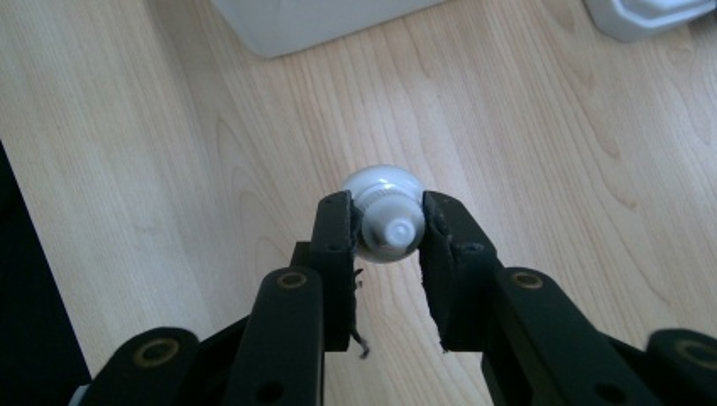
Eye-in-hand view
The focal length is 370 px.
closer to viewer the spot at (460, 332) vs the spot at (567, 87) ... The spot at (460, 332).
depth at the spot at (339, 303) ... 3.2 in.
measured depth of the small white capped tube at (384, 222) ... 3.7 in.
